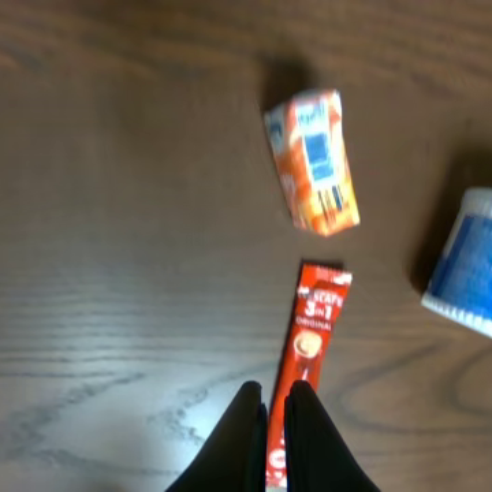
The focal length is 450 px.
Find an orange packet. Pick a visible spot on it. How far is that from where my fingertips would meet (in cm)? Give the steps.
Where the fingertips would meet: pixel (268, 403), depth ~ 9.5 cm
Orange packet: pixel (302, 123), depth ~ 23.4 cm
Forward = object depth - fingertip depth = 23.4 - 9.5 = 13.9 cm
Right of the fingertips ~ 1.6 cm
Down from the fingertips ~ -9.8 cm
Total distance = sqrt(forward**2 + right**2 + down**2) = sqrt(13.9**2 + 1.6**2 + (-9.8)**2) = 17.1 cm
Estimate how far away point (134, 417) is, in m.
0.28
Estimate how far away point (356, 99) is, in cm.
29.4
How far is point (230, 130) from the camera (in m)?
0.28
